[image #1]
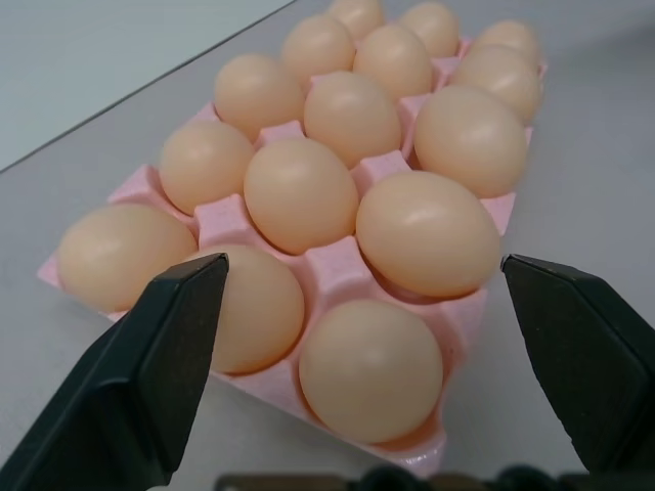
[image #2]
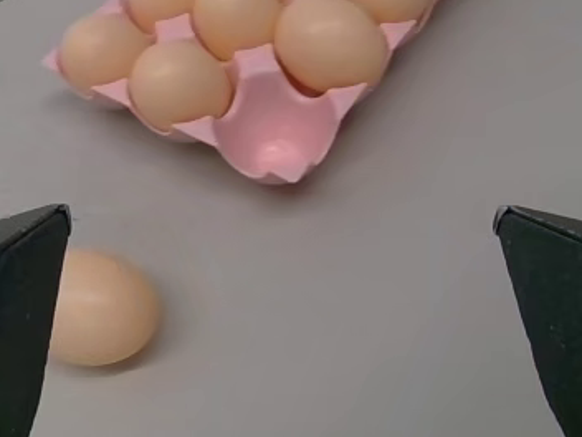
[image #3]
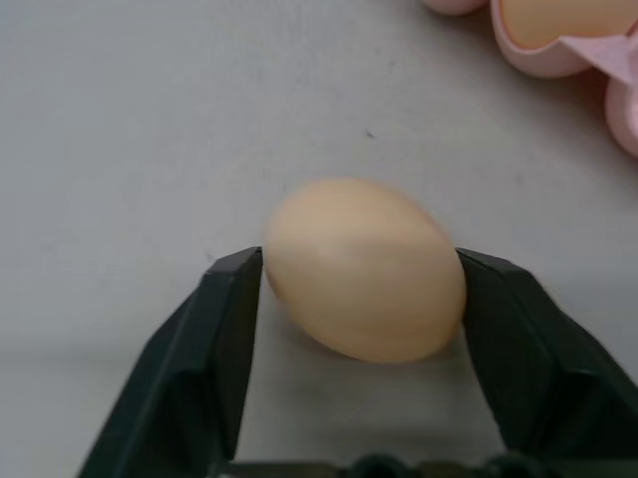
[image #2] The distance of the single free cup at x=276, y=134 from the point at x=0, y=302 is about 21.0 centimeters.
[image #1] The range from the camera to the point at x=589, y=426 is 6.9 centimeters.
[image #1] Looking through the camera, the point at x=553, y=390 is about 8.0 centimeters away.
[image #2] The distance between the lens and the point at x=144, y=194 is 26.4 centimeters.
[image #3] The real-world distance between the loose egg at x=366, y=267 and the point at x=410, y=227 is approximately 1.4 centimeters.
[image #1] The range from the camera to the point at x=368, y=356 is 9.8 centimeters.
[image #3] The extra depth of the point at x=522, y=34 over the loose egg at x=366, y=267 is 2.6 centimeters.
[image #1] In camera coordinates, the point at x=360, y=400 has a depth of 9.6 centimeters.
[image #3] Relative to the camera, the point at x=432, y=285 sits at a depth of 8.2 centimeters.
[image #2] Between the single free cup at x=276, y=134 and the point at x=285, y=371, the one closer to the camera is the point at x=285, y=371.
